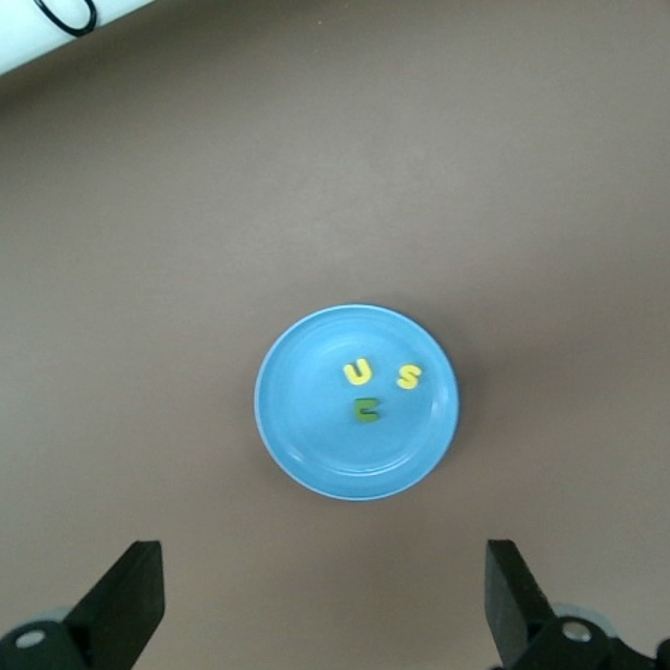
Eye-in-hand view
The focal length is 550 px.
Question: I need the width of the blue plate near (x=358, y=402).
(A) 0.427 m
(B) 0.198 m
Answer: B

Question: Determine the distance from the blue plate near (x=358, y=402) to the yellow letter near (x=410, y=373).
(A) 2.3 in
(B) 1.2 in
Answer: A

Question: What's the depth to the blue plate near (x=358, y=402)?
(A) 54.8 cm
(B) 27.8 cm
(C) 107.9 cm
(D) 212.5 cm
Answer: A

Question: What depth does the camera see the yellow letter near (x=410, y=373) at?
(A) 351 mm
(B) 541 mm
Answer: B

